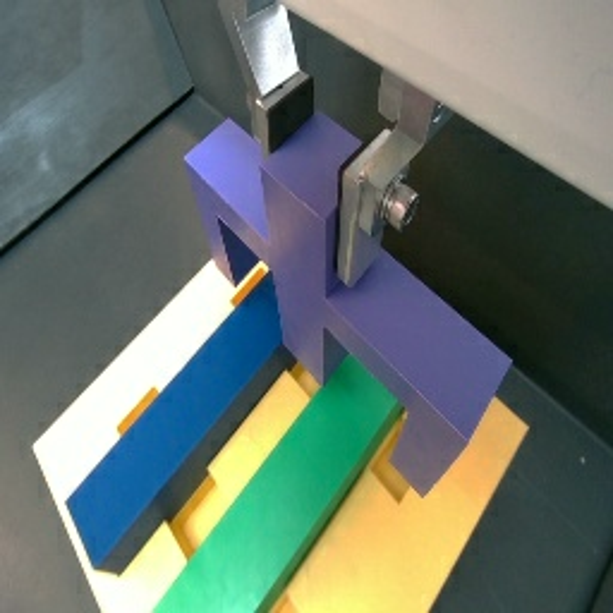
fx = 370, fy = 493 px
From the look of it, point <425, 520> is 209 millimetres from the camera.
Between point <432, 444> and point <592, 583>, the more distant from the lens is point <592, 583>.
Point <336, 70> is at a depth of 304 millimetres.
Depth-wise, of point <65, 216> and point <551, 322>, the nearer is point <551, 322>.
